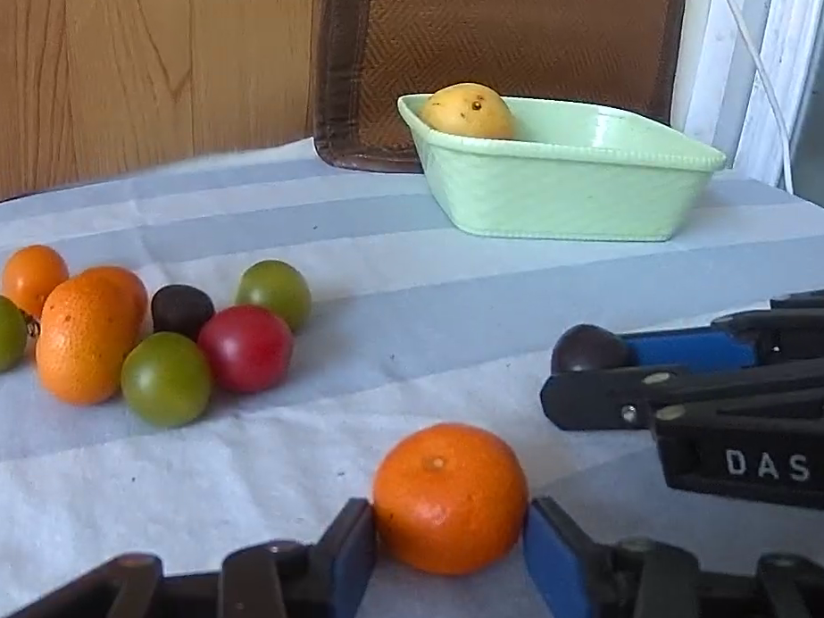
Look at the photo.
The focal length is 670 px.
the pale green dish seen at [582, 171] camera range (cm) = 32.2
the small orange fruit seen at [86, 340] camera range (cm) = 17.8
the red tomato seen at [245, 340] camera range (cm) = 20.2
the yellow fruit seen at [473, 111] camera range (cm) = 39.6
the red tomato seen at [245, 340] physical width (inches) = 1.1
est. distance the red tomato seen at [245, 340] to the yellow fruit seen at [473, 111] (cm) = 25.6
